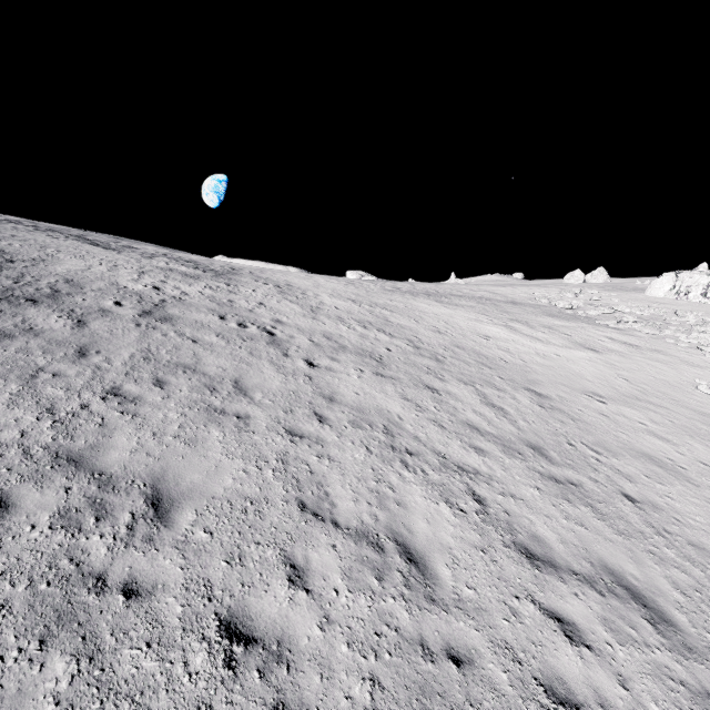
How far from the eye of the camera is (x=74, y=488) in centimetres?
541

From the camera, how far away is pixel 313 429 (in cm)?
847

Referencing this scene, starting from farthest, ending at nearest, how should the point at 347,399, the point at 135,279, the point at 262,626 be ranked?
1. the point at 135,279
2. the point at 347,399
3. the point at 262,626

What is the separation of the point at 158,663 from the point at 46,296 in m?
13.3

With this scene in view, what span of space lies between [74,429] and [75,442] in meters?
0.39

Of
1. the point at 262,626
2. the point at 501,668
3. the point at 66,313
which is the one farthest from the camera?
the point at 66,313

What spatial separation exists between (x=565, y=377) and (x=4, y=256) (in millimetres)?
25942

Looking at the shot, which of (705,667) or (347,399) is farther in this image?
(347,399)

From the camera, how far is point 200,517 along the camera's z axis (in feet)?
18.0

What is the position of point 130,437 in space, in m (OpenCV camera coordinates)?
(-4.25, 1.56, 6.72)

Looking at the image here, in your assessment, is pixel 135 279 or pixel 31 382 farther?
pixel 135 279

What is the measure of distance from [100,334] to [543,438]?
44.2ft

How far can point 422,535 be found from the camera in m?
6.29

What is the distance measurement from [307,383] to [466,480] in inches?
204

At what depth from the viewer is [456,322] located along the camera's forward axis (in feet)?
72.6

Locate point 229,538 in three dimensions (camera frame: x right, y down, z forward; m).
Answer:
(-1.88, 2.74, 5.29)

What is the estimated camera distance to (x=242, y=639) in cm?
414

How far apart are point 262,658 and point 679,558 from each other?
8.25m

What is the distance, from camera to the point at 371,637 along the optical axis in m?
4.54

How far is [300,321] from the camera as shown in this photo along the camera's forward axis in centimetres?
1678

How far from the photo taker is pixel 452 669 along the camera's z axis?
444 cm

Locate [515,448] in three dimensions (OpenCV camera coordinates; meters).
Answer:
(4.39, 2.57, 9.73)

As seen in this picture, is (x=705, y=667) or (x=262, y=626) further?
(x=705, y=667)
